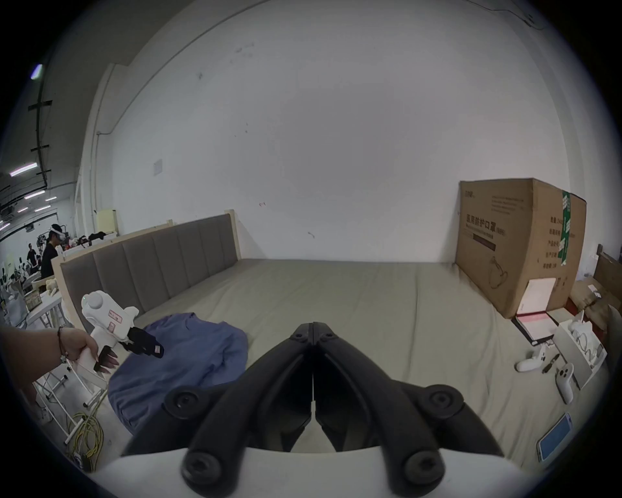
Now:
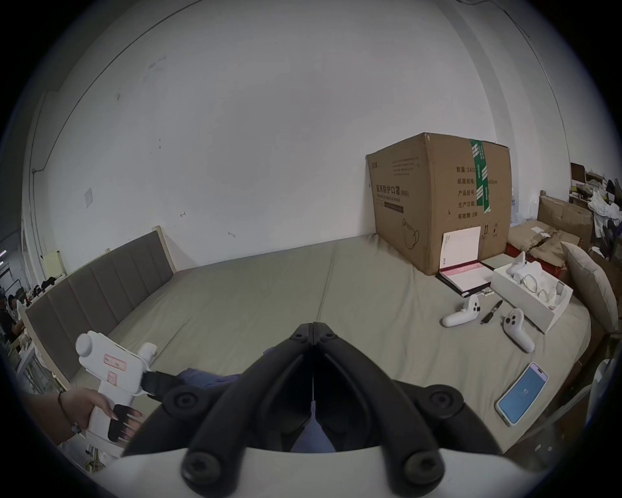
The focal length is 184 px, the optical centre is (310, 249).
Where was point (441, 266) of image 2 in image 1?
[518, 311]
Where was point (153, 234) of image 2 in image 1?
[226, 216]
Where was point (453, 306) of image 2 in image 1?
[525, 353]
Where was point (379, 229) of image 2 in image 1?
[459, 259]
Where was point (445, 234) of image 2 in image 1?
[530, 281]
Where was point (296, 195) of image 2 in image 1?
[386, 208]
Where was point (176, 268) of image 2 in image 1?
[242, 255]
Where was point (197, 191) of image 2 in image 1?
[282, 183]
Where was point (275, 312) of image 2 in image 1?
[366, 331]
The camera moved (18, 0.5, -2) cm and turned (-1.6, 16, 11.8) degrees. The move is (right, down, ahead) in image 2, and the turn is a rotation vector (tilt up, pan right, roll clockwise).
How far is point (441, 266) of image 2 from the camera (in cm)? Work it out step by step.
Match in image 1: (518, 311)
Lens distortion: too large to triangulate
Depth by eye ≈ 56.7 cm
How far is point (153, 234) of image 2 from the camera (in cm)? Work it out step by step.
Match in image 1: (226, 216)
Lens distortion: too large to triangulate
Depth by eye ≈ 100.0 cm
